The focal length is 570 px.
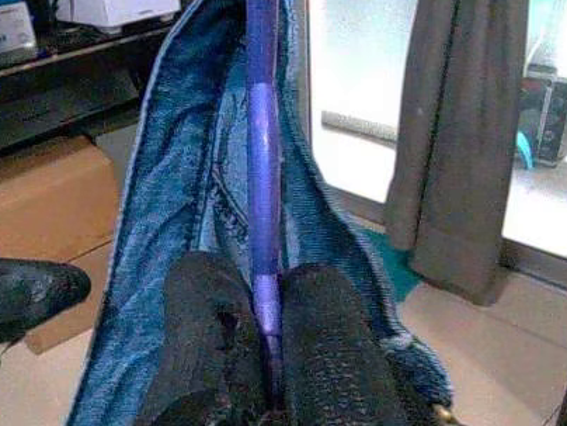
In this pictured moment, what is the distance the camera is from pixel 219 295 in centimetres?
8.0

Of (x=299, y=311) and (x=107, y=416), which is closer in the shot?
(x=299, y=311)

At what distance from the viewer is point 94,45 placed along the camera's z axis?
1.153m

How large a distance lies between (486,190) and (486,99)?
0.183 metres

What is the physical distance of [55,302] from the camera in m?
0.190

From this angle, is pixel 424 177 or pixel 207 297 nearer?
pixel 207 297

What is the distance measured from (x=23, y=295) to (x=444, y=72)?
1.117 m

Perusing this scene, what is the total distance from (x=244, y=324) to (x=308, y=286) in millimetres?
16

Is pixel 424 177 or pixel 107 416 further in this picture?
pixel 424 177

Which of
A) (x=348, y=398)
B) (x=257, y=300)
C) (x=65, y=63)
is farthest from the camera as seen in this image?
(x=65, y=63)

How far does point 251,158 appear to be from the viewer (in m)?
0.100

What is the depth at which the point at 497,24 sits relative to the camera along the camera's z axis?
1092 millimetres

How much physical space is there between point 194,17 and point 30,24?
47.26 inches

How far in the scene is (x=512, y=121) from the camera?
3.691 ft

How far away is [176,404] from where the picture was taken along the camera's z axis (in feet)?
0.201

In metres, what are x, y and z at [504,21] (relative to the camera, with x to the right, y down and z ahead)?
(0.395, -0.342, 1.083)

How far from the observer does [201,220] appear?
0.155m

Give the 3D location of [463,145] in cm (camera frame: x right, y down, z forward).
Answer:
(35.9, -13.4, 118.4)

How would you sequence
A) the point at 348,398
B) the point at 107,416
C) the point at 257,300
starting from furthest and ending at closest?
the point at 107,416, the point at 257,300, the point at 348,398

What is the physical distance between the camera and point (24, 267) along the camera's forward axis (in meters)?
0.189

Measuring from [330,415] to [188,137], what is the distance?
0.107 metres

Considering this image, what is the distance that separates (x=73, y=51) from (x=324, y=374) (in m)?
1.197

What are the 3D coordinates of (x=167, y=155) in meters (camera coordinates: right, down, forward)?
(-0.032, -0.016, 0.157)
